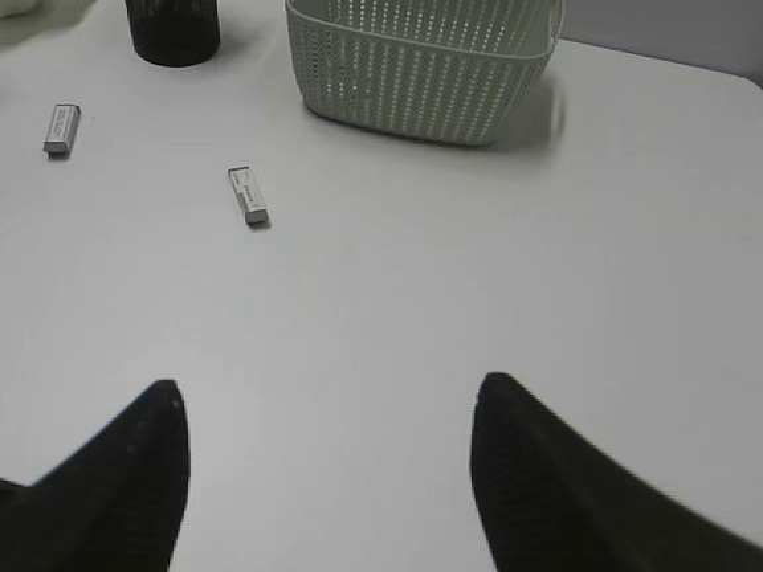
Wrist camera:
Question: How far does the basket at pixel (423,69) sit from the gripper fingertips, in inches? A rough figure will do. Reply in plain English.
Answer: 16 in.

